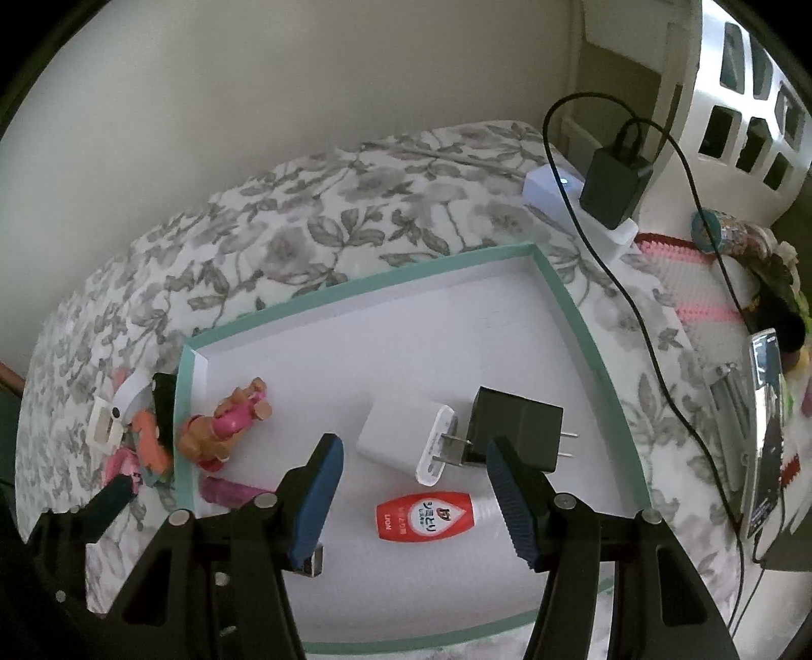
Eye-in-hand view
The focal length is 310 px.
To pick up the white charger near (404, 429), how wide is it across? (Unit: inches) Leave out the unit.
1.8
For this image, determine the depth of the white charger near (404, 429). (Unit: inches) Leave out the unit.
6.4
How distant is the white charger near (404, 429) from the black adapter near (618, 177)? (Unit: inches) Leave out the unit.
9.4
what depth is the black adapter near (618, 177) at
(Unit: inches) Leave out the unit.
6.7
